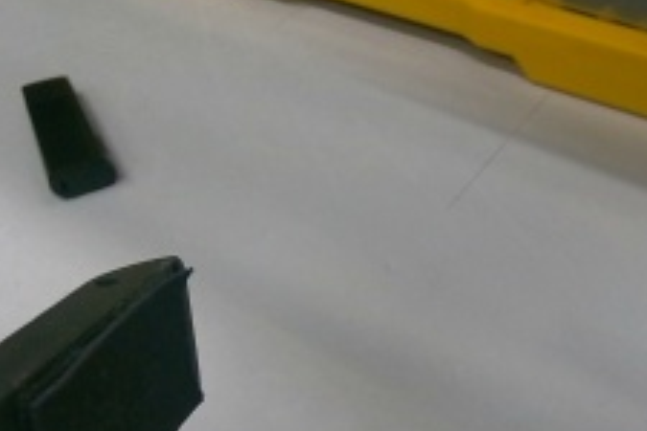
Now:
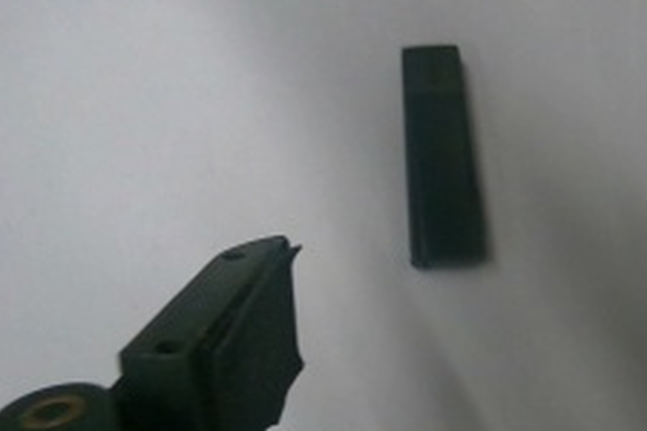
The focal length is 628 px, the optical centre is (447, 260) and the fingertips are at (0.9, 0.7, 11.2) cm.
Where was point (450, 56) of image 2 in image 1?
[60, 83]
